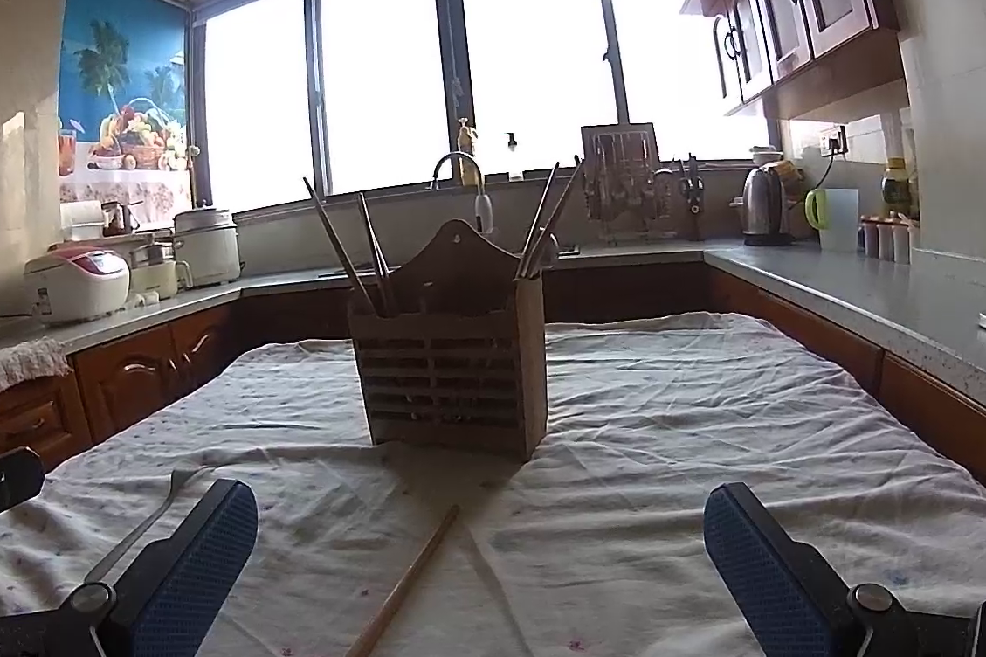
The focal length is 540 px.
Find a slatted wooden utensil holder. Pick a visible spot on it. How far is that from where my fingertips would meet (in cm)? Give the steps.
Where the fingertips would meet: pixel (481, 475), depth ≈ 12.9 cm
Slatted wooden utensil holder: pixel (448, 372), depth ≈ 41.2 cm
Forward = object depth − fingertip depth = 41.2 − 12.9 = 28.3 cm
Right of the fingertips ≈ -2.3 cm
Down from the fingertips ≈ -0.2 cm
Distance = √(forward² + right² + down²) = √(28.3² + (-2.3)² + (-0.2)²) = 28.4 cm
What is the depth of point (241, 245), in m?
2.28
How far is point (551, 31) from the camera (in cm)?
199.9
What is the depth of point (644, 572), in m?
0.25
